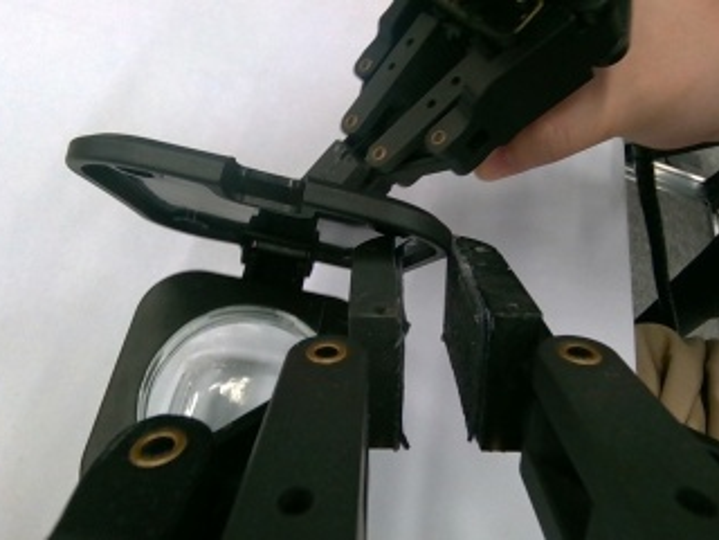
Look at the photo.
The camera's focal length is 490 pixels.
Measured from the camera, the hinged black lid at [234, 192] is ten centimetres away.
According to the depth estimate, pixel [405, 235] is eleven centimetres from the camera.
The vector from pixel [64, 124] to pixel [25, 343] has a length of twelve centimetres.
